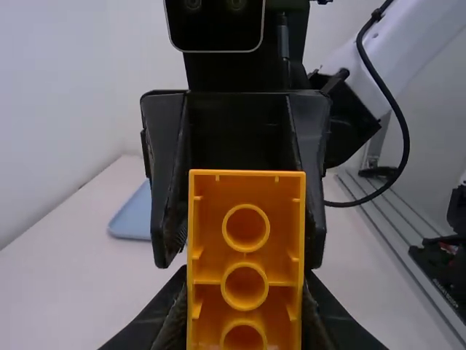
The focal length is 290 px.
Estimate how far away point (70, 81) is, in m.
0.635
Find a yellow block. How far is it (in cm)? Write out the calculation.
Pixel: (246, 218)
Opposite edges: (188, 259), (304, 261)
Size in pixels = √((304 − 188)² + (261 − 259)²) = 116 px
True size ≈ 3.1 cm
Distance from the camera = focal length × true size ÷ size in pixels = 290 × 3.1 ÷ 116 = 7.8 cm
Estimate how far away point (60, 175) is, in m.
0.624
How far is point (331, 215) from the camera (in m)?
0.661
